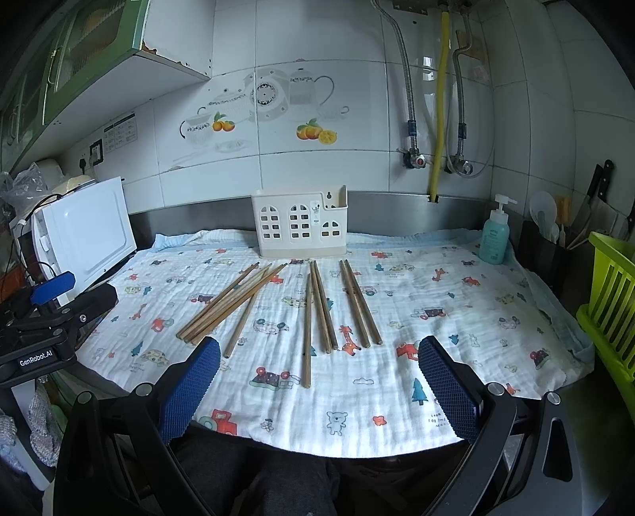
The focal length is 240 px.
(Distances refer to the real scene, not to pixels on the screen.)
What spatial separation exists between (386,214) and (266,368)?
19.05 inches

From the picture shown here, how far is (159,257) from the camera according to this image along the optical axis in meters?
0.56

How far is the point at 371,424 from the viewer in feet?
0.64

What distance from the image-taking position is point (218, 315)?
34.6 cm

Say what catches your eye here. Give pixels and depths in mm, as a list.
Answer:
- white cartoon-print cloth [456,285]: 396 mm
- white-tiled wall [337,166]: 574 mm

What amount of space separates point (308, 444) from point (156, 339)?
26.7cm

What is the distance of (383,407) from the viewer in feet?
0.69

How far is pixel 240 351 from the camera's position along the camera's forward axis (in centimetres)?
29.0

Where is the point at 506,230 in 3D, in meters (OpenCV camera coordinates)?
(0.427, -0.089, 0.425)

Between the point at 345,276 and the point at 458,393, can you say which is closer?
the point at 458,393

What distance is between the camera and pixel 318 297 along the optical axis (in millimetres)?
379

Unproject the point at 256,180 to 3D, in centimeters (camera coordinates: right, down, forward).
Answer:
(-16.0, -23.4, 59.9)

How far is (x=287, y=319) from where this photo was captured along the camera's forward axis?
342 mm

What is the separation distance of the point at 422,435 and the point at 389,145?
599 millimetres

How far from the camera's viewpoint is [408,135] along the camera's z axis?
0.52 meters

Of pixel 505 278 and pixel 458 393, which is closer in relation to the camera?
pixel 458 393

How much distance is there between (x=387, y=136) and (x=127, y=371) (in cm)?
70.3

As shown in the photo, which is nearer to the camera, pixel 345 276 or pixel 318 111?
pixel 345 276
